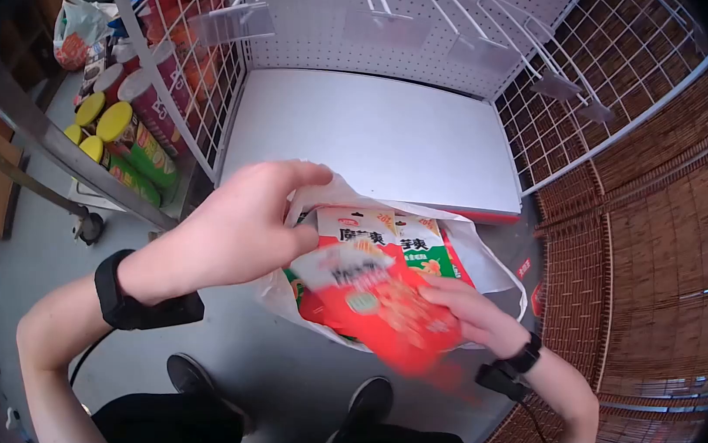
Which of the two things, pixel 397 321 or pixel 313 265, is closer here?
pixel 397 321

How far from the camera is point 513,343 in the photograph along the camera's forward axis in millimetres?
277

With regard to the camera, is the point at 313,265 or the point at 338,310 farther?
the point at 313,265

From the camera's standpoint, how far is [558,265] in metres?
0.634

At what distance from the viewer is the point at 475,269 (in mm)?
490

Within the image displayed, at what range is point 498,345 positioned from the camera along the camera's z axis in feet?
0.930

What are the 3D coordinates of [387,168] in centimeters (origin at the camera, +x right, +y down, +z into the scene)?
(6.9, -11.1, 54.8)

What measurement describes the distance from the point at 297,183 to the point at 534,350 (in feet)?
1.134

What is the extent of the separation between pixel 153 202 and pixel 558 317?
40.99 inches

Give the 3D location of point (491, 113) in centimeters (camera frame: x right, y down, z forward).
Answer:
(41.9, -32.9, 68.8)

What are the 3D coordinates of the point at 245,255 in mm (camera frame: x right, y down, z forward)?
(-61, 19, 141)

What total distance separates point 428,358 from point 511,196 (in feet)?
1.675

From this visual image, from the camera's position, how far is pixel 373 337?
254 mm

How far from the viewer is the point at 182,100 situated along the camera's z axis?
39.3 cm

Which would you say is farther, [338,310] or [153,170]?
[153,170]

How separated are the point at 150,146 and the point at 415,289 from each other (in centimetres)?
47.2

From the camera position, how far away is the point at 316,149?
0.529m

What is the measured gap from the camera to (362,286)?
331mm

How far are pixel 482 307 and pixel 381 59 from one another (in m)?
0.584

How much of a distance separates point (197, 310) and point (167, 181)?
1.256 feet

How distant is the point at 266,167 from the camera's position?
15.8cm
